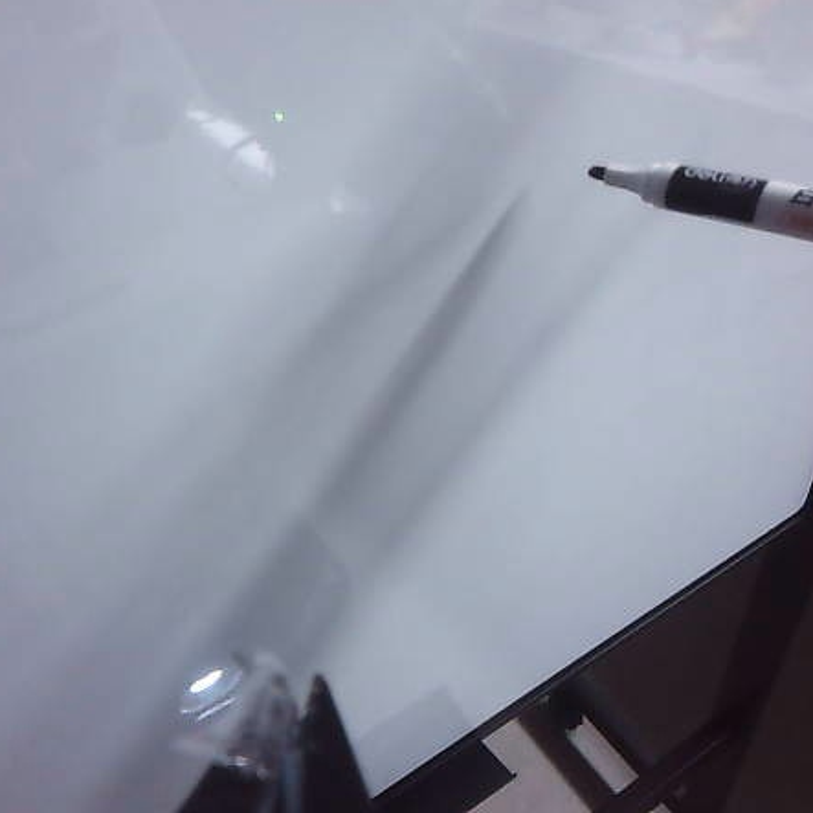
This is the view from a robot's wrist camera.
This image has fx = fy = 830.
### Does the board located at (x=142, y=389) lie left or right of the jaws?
Left

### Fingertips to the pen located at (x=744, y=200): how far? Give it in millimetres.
217 mm

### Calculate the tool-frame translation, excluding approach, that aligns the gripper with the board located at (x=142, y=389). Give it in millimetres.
66 mm to the left and 52 mm down

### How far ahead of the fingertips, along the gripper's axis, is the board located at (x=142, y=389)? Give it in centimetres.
16.2 cm

